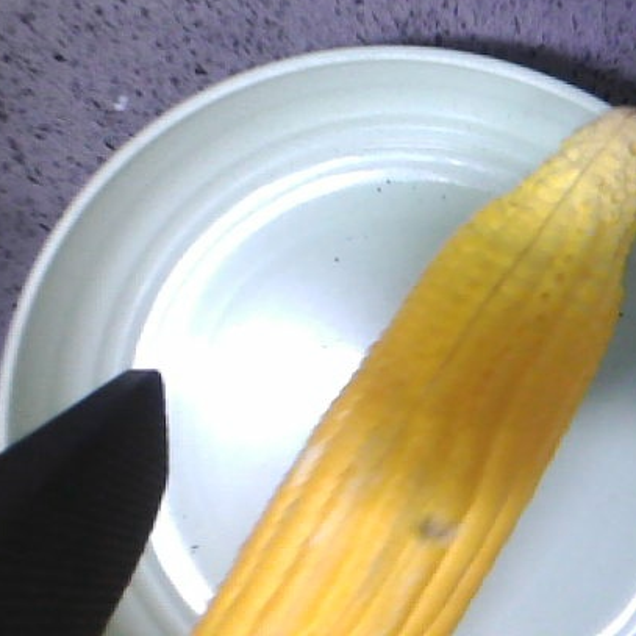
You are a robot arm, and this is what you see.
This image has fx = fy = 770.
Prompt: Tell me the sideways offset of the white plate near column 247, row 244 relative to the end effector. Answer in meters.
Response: 0.048m left

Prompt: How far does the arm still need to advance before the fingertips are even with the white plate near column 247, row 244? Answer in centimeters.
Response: approx. 9.0cm

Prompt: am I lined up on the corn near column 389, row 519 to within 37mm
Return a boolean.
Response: true

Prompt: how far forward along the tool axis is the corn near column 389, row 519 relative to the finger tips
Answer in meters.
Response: approx. 0.009m

